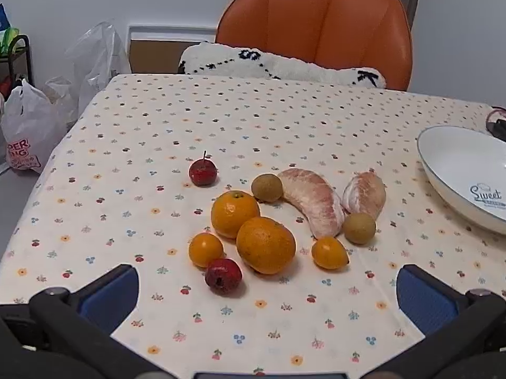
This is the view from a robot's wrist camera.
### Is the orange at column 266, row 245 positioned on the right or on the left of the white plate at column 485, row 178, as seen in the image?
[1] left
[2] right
1

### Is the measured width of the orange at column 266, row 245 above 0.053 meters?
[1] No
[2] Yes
1

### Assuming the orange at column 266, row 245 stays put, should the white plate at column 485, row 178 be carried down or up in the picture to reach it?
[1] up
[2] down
2

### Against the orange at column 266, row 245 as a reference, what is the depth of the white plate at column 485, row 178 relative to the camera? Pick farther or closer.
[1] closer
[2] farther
2

